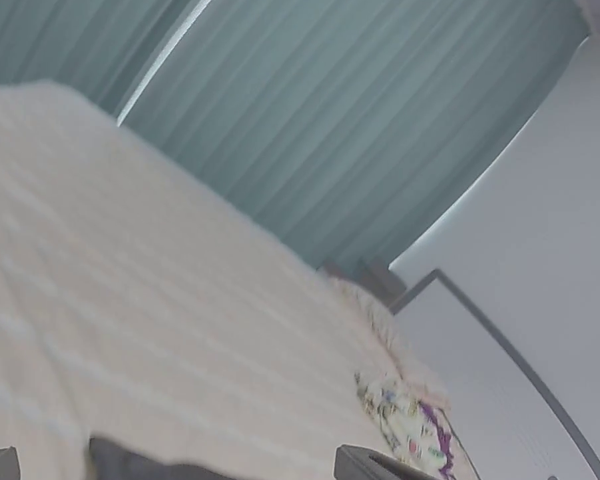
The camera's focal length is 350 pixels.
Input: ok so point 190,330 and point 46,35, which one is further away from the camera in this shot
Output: point 46,35
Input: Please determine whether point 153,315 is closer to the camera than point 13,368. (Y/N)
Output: N.
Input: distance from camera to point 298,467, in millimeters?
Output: 440
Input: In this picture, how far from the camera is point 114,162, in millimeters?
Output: 795
